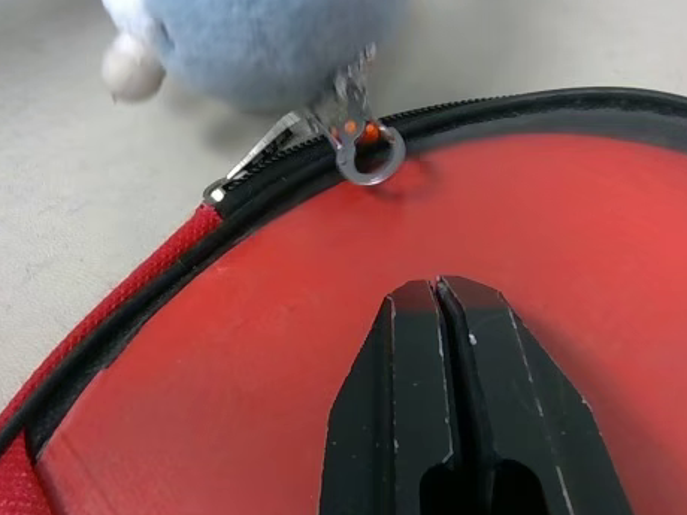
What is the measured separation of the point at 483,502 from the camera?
0.207 feet

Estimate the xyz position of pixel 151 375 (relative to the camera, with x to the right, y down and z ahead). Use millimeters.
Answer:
(-33, 20, 105)

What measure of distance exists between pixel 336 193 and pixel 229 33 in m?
0.036

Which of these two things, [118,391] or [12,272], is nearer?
[118,391]

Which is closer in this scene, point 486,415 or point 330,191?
point 486,415

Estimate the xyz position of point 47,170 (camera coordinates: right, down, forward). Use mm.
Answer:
(-79, -23, 159)

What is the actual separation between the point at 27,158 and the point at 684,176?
162 mm

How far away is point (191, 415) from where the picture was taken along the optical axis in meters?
0.100

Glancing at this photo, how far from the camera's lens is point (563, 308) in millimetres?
100

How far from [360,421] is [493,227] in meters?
0.056

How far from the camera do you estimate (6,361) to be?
0.420ft

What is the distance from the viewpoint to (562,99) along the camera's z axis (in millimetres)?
128

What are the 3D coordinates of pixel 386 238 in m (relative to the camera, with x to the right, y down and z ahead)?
(0.008, -0.004, 0.112)

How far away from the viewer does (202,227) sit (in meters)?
0.116

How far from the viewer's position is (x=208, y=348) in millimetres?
106

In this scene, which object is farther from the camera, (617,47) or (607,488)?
(617,47)

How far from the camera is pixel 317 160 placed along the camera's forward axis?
4.72 inches

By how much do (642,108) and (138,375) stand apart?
4.58 inches

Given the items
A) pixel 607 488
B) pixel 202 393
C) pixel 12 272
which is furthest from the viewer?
pixel 12 272

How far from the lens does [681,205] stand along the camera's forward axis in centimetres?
11.0

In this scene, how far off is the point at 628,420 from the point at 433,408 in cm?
4.0

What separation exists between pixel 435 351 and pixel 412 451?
0.58 inches

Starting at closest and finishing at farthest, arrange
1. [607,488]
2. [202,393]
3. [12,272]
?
1. [607,488]
2. [202,393]
3. [12,272]
